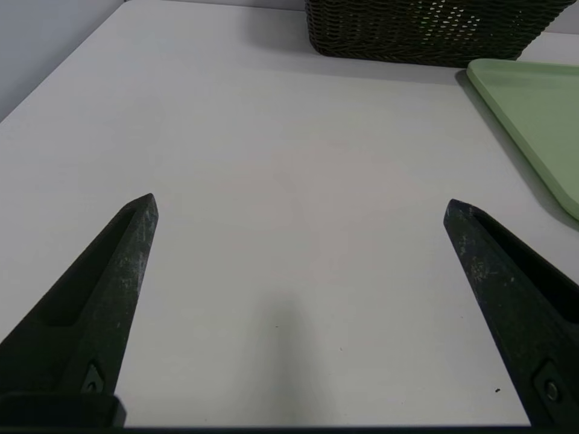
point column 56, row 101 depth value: 331 millimetres
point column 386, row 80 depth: 415 millimetres
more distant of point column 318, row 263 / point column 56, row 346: Point column 318, row 263
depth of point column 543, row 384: 81 millimetres
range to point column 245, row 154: 298 millimetres
